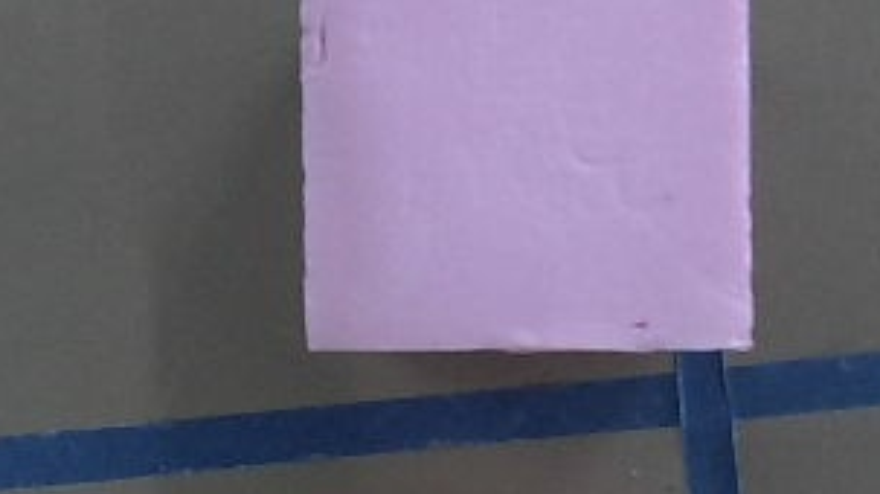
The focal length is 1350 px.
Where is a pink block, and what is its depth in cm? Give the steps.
Location: (524, 91)
Edge pixels: (303, 140), (747, 132)
Size in pixels = sqrt((747 - 303)^2 + (140 - 132)^2) = 444 px
Actual size: about 6.2 cm
Depth = focal length * actual size / size in pixels = 1350 * 6.2 / 444 = 18.9 cm
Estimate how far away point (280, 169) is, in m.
0.248
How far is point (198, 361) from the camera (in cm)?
24.8
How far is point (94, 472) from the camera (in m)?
0.247
